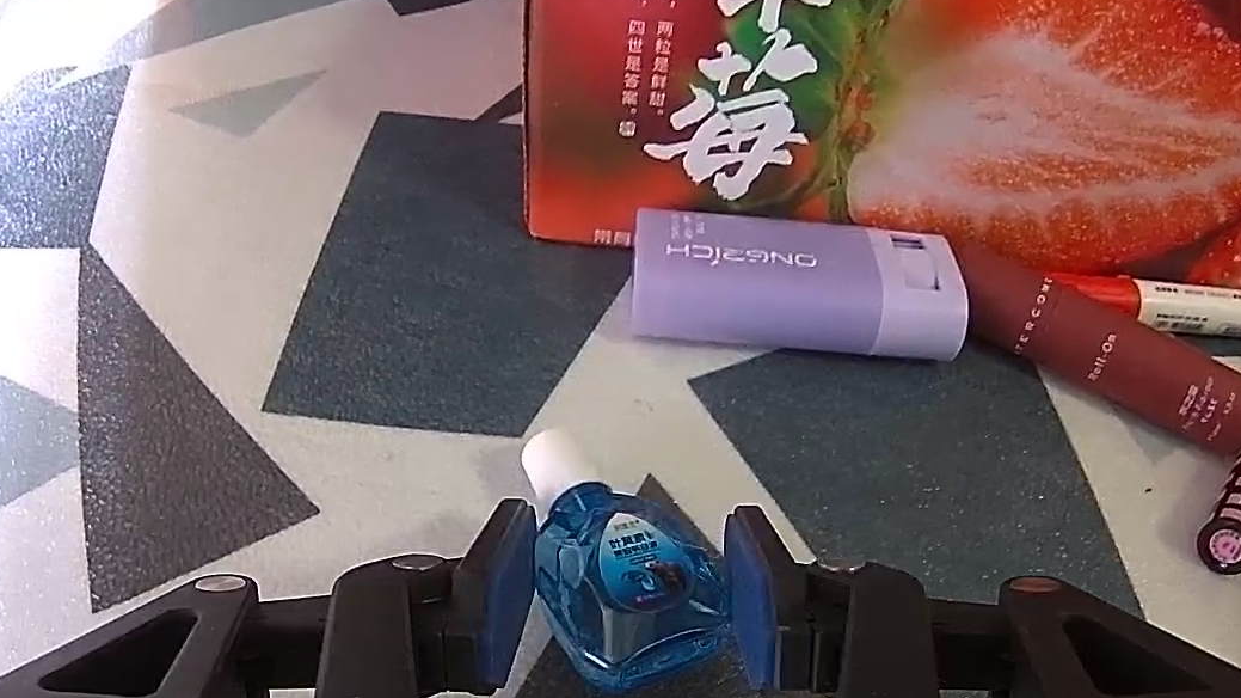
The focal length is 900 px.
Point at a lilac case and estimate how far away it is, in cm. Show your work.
Pixel: (796, 289)
Edge pixels: (634, 271), (966, 298)
Size in the image = √((966 - 634)² + (298 - 271)²) = 333 px
Physical size ≈ 8.7 cm
Distance from the camera = focal length × physical size / size in the image = 900 × 8.7 / 333 = 23.5 cm
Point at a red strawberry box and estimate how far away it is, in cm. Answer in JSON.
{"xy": [977, 43], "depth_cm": 21.3}
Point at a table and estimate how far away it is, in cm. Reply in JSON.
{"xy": [43, 342], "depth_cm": 21.0}
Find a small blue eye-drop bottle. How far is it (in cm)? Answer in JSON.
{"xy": [625, 600], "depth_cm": 13.4}
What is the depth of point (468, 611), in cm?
9.9
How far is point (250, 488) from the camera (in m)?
0.185
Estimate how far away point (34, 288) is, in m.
0.226
